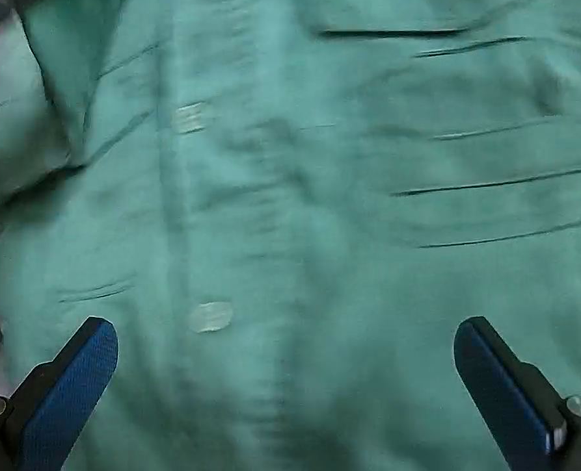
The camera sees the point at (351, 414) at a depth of 6 inches.
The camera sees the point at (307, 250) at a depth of 7 inches.
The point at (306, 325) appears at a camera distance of 7 inches.
